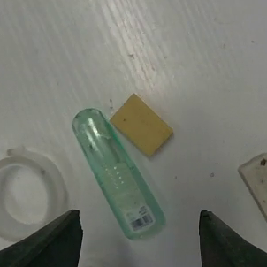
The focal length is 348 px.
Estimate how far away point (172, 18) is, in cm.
20.3
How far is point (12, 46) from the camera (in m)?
0.206
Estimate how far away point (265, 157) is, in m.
0.207
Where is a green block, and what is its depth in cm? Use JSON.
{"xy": [119, 186], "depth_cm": 21.3}
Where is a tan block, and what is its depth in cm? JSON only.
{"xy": [141, 125], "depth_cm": 20.4}
